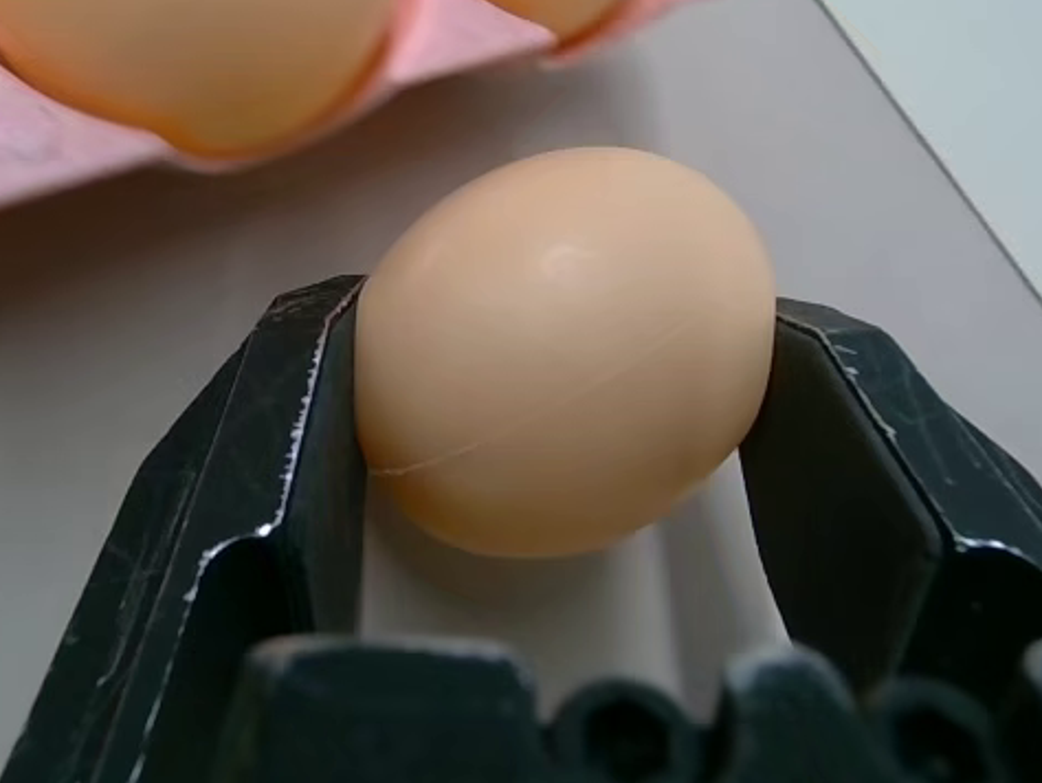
Q1. Grasp planning: width of the egg at 566,342? Round it.
A1. Around 4 cm

